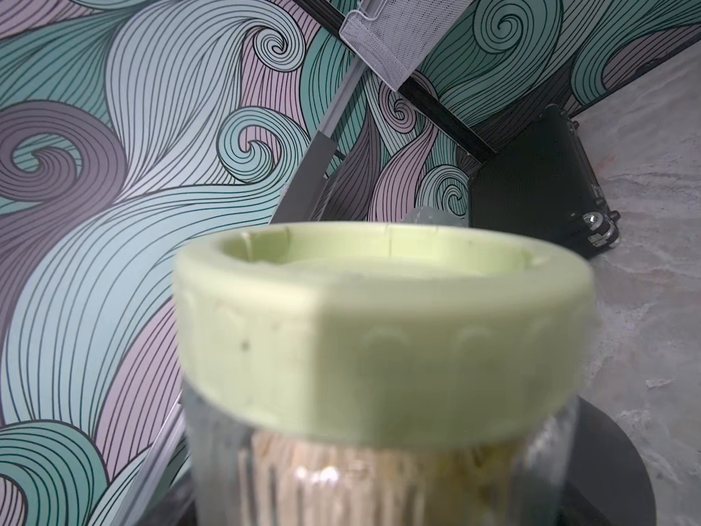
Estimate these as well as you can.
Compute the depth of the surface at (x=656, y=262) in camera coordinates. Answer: 345 mm
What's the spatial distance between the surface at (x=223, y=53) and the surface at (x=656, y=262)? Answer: 743 mm
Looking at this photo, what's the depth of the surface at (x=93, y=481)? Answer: 438 mm
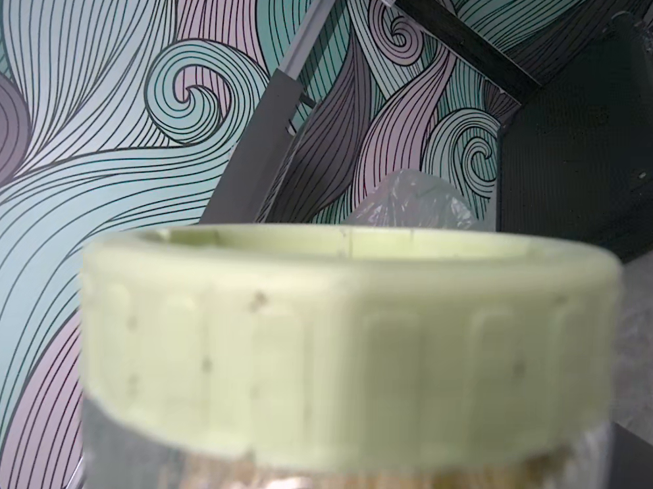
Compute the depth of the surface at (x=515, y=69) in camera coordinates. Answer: 792 mm
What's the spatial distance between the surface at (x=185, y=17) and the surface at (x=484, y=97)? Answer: 503 mm
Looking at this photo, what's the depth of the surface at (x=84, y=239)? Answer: 544 mm
